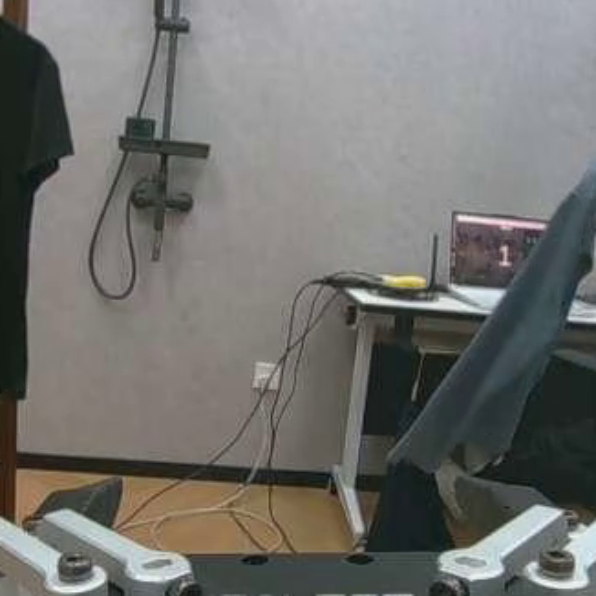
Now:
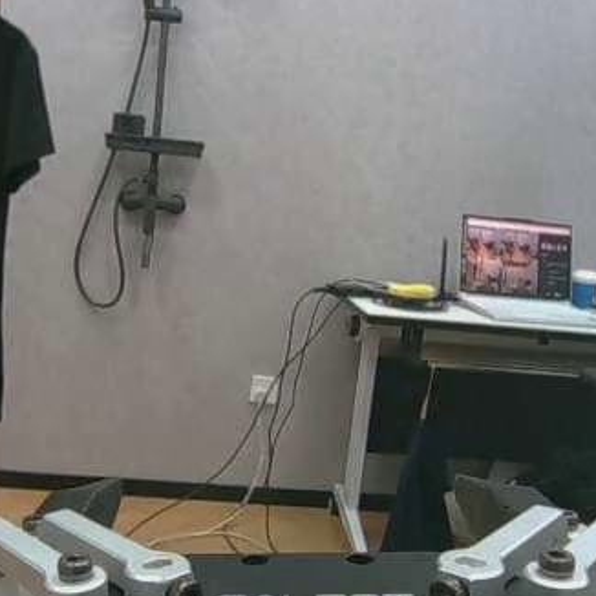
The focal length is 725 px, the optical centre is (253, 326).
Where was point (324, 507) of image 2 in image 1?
[323, 487]
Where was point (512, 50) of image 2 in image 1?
[499, 56]
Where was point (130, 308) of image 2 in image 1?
[141, 299]
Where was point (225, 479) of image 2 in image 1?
[229, 461]
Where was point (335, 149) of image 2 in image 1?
[333, 150]
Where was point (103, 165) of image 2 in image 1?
[116, 165]
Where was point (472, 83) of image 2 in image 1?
[462, 87]
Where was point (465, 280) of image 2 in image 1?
[454, 272]
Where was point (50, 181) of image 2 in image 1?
[66, 181]
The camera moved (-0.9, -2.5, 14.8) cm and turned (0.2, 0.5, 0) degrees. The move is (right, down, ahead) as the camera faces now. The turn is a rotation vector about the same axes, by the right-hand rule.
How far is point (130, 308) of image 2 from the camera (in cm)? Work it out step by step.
In image 1: (141, 299)
Lens distortion: small
Corrected for the turn = (141, 299) rotated by (-0.2, -0.5, 0) degrees = (135, 301)
Parallax in y = 301 - 308 = -7 px, too small to triangulate
Depth by eye ~ 221.3 cm
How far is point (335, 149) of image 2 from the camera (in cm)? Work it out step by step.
In image 1: (333, 150)
Lens distortion: small
Corrected for the turn = (333, 150) rotated by (-0.2, -0.5, 0) degrees = (327, 153)
Parallax in x = 327 - 335 = -8 px, too small to triangulate
Depth by eye ~ 217.0 cm
